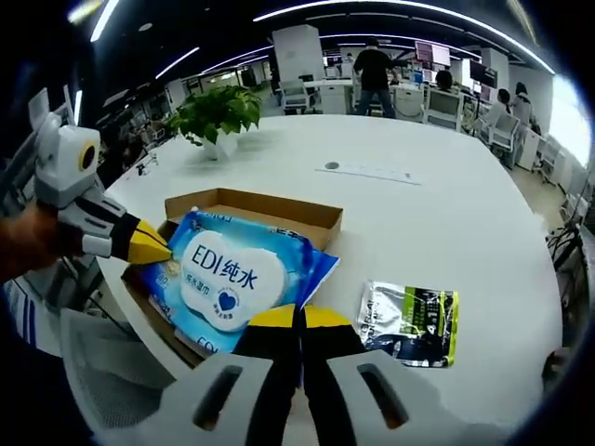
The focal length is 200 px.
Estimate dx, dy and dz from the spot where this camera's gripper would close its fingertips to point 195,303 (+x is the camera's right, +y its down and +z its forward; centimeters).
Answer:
(-9.7, 1.5, 1.0)

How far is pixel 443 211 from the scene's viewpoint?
0.342 metres

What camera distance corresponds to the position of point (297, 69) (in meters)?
4.297

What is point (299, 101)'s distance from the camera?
293.0 centimetres

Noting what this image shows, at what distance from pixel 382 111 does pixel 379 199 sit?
2777mm

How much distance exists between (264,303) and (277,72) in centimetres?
613.1

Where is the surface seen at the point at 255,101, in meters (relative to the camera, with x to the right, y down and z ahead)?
(-0.173, -0.476, 0.674)

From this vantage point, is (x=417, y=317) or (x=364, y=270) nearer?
(x=417, y=317)

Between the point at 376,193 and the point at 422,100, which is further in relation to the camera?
the point at 422,100

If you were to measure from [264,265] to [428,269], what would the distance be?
27.0 centimetres

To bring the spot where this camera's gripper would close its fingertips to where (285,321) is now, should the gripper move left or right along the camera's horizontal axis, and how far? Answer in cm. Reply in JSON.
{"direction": "left", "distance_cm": 1.8}

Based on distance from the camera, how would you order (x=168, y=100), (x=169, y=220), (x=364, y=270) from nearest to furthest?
1. (x=364, y=270)
2. (x=169, y=220)
3. (x=168, y=100)

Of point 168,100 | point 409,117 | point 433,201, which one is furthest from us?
point 168,100

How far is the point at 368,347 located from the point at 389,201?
302mm

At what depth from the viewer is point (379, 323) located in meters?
0.221

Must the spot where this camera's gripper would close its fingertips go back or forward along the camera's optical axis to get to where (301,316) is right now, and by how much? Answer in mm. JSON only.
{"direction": "back", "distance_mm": 24}

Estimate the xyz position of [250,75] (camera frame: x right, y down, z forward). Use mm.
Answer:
(-1466, -4439, 4710)

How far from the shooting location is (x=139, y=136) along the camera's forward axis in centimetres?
425.7

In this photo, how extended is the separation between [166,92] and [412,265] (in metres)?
7.678

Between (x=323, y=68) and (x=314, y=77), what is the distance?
40.1cm

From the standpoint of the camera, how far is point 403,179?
44.3cm

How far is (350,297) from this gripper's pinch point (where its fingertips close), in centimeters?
15.6

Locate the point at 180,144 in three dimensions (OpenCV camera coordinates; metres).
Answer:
(-0.843, -0.541, 1.150)

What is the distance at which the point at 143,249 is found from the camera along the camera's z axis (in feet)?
0.455

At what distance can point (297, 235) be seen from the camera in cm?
14.6

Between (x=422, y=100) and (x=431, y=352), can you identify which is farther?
(x=422, y=100)

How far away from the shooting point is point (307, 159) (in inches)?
23.01
